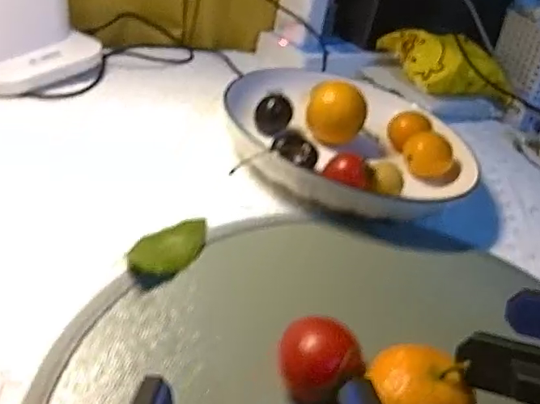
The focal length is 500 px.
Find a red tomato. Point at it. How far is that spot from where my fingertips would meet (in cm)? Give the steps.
Where the fingertips would meet: at (253, 399), depth ≈ 13.1 cm
Red tomato: at (321, 355), depth ≈ 16.5 cm
Ahead = object depth - fingertip depth = 16.5 - 13.1 = 3.4 cm
Right of the fingertips ≈ 2.3 cm
Down from the fingertips ≈ -0.6 cm
Distance = √(ahead² + right² + down²) = √(3.4² + 2.3² + (-0.6)²) = 4.1 cm
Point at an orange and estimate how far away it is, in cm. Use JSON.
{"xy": [420, 388], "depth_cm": 15.1}
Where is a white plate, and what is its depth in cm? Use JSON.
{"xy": [416, 205], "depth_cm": 25.5}
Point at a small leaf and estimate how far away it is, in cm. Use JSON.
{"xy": [164, 253], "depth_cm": 22.2}
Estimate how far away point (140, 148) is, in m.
0.292
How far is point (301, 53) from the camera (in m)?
0.425
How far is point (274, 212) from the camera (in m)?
0.269
